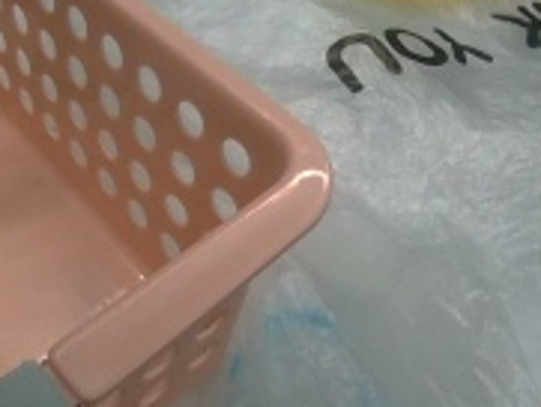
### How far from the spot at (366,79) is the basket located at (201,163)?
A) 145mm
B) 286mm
A

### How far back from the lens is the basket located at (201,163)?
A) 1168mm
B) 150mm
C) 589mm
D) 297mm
B

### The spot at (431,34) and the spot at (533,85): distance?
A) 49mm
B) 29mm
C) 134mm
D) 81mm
A

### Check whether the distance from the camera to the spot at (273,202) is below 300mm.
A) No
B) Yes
B

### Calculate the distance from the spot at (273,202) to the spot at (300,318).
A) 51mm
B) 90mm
B

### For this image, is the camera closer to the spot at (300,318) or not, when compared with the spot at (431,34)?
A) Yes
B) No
A

